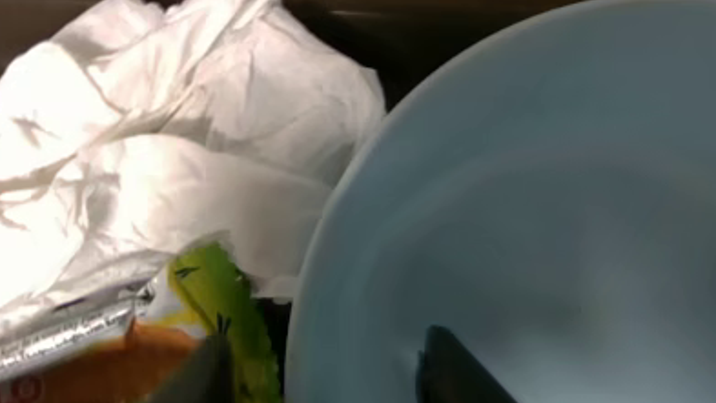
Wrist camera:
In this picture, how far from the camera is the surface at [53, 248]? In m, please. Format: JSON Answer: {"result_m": 0.106}
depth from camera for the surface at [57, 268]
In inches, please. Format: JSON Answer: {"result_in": 4.2}
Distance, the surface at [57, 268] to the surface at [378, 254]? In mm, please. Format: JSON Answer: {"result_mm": 60}
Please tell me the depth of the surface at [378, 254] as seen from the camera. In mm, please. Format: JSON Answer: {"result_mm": 115}
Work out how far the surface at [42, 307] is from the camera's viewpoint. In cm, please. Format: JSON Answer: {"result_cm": 10.9}
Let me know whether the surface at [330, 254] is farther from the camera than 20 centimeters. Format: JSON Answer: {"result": false}
